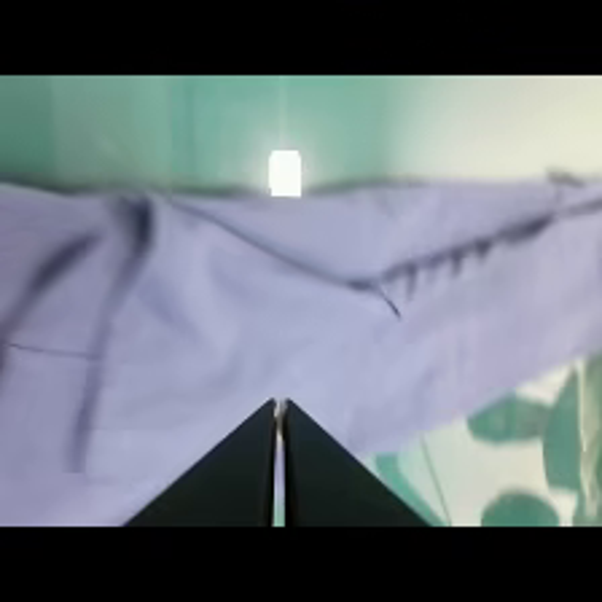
lens-to-point (116, 167) distance: 28.9 cm
straight-line distance point (55, 407) to point (49, 146): 11.3 cm
camera depth of point (55, 407): 28.5 cm
point (33, 364) to point (71, 399) dist: 2.4 cm
